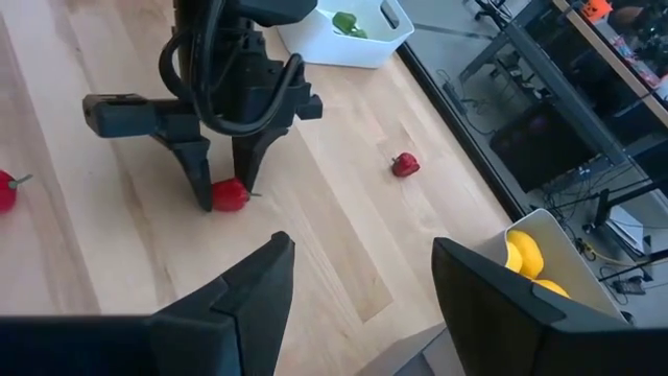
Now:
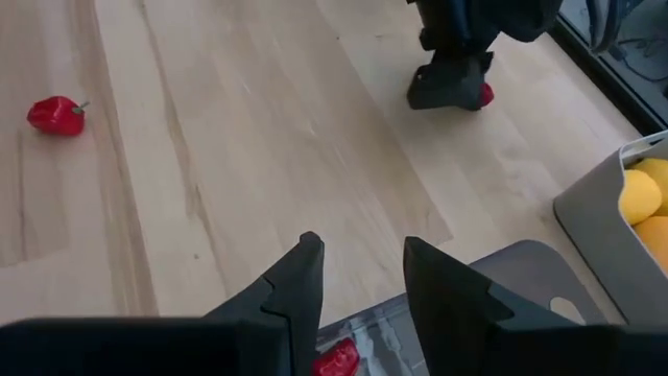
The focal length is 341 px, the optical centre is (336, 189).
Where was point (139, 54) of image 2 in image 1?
[79, 109]
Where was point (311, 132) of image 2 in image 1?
[272, 204]
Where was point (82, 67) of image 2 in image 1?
[2, 120]
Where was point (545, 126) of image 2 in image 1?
[445, 197]
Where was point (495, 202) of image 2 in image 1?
[418, 265]
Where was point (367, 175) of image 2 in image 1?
[324, 247]
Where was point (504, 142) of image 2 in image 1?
[420, 212]
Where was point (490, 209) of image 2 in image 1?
[416, 271]
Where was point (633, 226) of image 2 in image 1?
hidden
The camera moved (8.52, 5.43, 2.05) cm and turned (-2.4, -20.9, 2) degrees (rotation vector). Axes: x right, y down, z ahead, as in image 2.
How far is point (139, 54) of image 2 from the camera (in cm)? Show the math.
Same point in image 1: (79, 109)
Lens distortion: small
Corrected for the turn = (79, 109) rotated by (2.4, 20.9, -2) degrees = (234, 114)
Parallax in x = 234 - 139 = 95 px
Pixels from centre = 234 - 336 = -102 px
Depth = (focal length × move right - pixels from centre × move ahead) / parallax = (341 × 8.52 - (-102) × 2.05) / 95 = (2905.32 - (-209.1)) / 95 = 3114.42 / 95 = 32.8 cm
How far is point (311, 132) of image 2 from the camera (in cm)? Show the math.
Same point in image 1: (272, 204)
Lens distortion: small
Corrected for the turn = (272, 204) rotated by (2.4, 20.9, -2) degrees = (398, 190)
Parallax in x = 398 - 311 = 87 px
Pixels from centre = 398 - 336 = 62 px
Depth = (focal length × move right - pixels from centre × move ahead) / parallax = (341 × 8.52 - 62 × 2.05) / 87 = (2905.32 - 127.1) / 87 = 2778.22 / 87 = 31.9 cm
